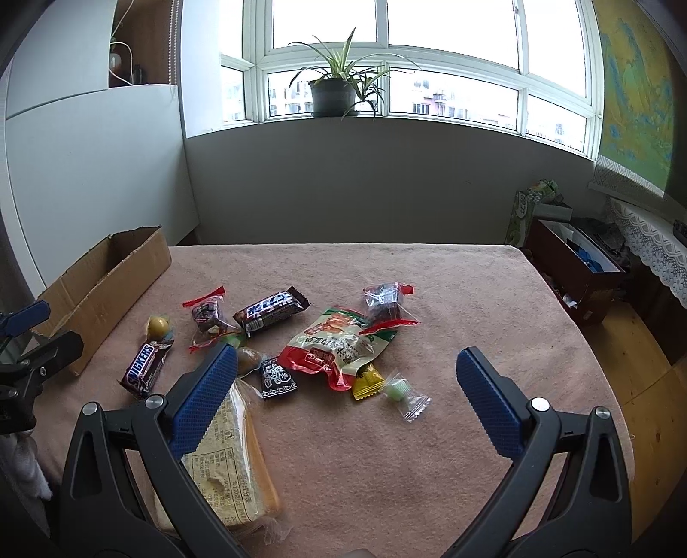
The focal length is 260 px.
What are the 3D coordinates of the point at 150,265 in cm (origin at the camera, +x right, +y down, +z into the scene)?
(-27.8, -0.9, 30.6)

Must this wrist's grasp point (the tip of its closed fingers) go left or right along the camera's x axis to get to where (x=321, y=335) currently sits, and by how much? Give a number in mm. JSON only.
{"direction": "left", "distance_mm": 21}

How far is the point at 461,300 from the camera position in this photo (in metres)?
0.280

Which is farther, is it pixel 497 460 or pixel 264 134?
pixel 264 134

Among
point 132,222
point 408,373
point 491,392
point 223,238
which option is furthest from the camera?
point 223,238

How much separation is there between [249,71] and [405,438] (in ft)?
5.324

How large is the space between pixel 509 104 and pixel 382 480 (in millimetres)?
1814

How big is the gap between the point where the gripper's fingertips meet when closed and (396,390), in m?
0.082

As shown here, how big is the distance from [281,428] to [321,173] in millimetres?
699

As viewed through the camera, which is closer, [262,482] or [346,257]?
[262,482]

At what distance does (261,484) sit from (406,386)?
12.8 cm

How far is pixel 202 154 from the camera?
70.5 centimetres

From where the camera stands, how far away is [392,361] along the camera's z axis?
0.716ft

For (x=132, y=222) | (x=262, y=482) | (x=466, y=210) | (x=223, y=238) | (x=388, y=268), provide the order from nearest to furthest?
(x=262, y=482), (x=388, y=268), (x=132, y=222), (x=466, y=210), (x=223, y=238)

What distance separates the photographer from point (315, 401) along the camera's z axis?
0.185 meters

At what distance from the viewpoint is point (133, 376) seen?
0.165 m

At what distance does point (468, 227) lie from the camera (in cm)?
80.2

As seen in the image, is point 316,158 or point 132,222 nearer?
point 132,222

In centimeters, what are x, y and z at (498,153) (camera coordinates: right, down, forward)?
(47.7, -36.3, 66.0)

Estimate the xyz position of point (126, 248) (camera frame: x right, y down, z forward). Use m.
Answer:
(-0.396, -0.041, 0.358)

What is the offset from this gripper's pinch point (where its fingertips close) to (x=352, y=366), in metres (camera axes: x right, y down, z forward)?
(0.005, 0.039, 0.072)

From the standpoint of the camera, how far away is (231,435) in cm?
14.8

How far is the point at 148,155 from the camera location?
1.739 feet

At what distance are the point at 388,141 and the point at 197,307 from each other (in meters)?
0.654

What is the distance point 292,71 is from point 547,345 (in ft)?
5.285

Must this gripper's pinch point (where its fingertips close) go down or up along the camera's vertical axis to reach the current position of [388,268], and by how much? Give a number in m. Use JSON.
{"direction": "up", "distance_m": 0.040}

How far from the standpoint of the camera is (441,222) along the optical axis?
31.52 inches
